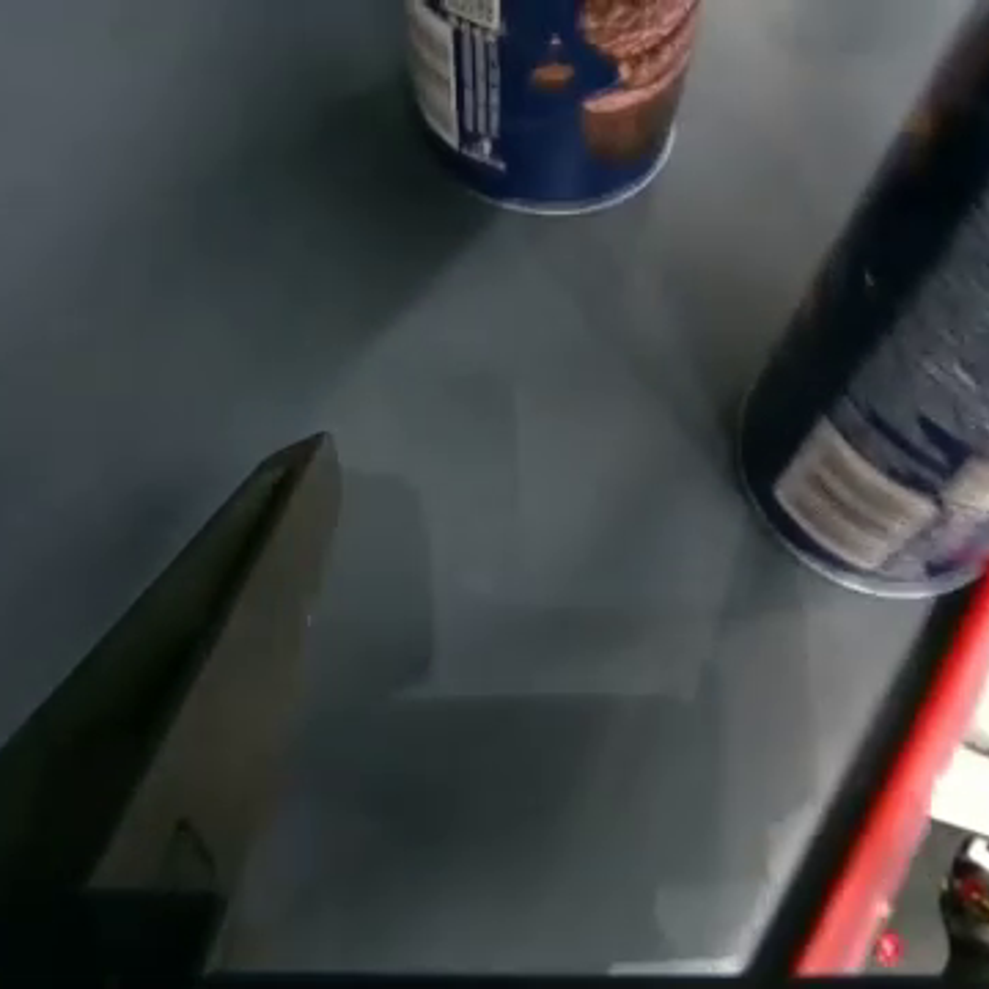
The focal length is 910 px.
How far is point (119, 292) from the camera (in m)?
0.20
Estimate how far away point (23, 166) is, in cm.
21.4
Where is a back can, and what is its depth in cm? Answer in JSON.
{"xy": [556, 100], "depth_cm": 18.9}
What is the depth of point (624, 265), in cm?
22.0
